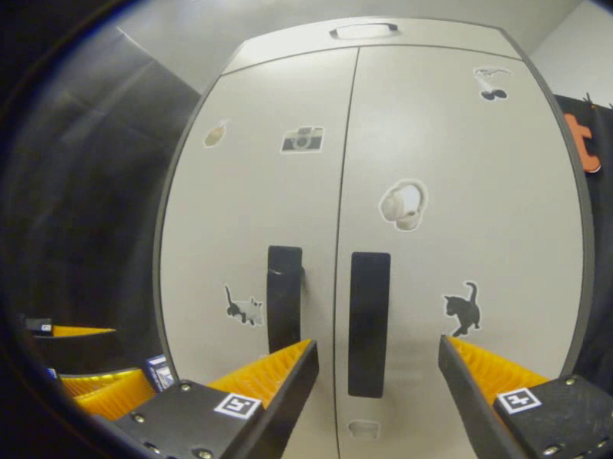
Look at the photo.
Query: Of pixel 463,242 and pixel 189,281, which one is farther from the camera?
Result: pixel 189,281
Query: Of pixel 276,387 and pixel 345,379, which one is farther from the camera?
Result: pixel 345,379
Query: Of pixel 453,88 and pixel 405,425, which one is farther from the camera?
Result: pixel 453,88
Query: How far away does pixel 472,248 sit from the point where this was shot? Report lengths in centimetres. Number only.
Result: 17.4
